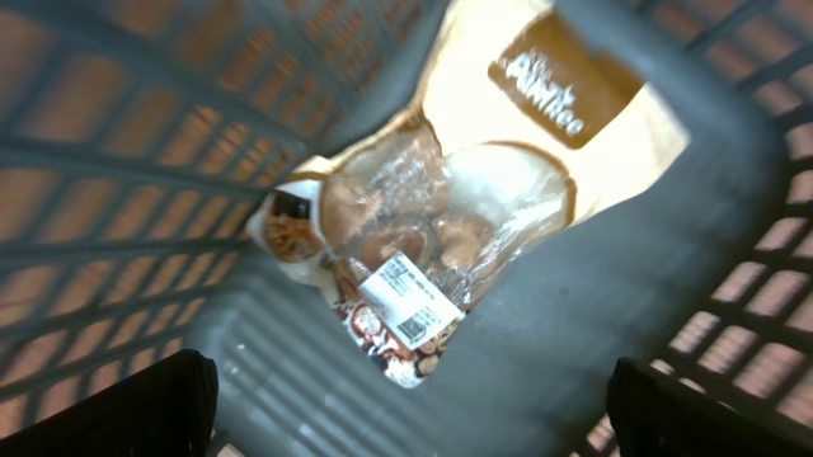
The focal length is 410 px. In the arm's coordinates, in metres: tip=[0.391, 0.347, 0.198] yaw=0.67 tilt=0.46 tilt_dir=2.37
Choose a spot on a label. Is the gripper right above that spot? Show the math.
Label: pixel (416, 311)
Spot straight below the gripper: (421, 290)
Error right in the picture ≈ -0.003 m
Error up in the picture ≈ -0.012 m
Picture right, in the arm's axes = (cos(yaw), sin(yaw)) = (cos(0.67), sin(0.67)) = (0.784, 0.621)
Picture up, in the arm's axes = (-sin(yaw), cos(yaw)) = (-0.621, 0.784)
Move = error right × picture right + error up × picture up = -0.003 × (0.784, 0.621) + (-0.012) × (-0.621, 0.784) = (0.005, -0.011) m
New position = tip + move = (0.391, 0.347) + (0.005, -0.011) = (0.396, 0.336) m
Distance to move = √(0.005² + (-0.011)²) = 0.012 m
Lined up (within 0.02 m)? 0.012 < 0.02, so yes
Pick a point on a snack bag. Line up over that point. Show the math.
Snack bag: pixel (535, 137)
Spot straight below the gripper: (421, 290)
Error right in the picture ≈ 0.062 m
Error up in the picture ≈ 0.085 m
Picture right, in the arm's axes = (cos(yaw), sin(yaw)) = (cos(0.67), sin(0.67)) = (0.784, 0.621)
Picture up, in the arm's axes = (-sin(yaw), cos(yaw)) = (-0.621, 0.784)
Move = error right × picture right + error up × picture up = 0.062 × (0.784, 0.621) + 0.085 × (-0.621, 0.784) = (-0.004, 0.105) m
New position = tip + move = (0.391, 0.347) + (-0.004, 0.105) = (0.387, 0.452) m
Distance to move = √((-0.004)² + 0.105²) = 0.105 m
Lined up already (within 0.02 m)? 0.105 ≥ 0.02, so no
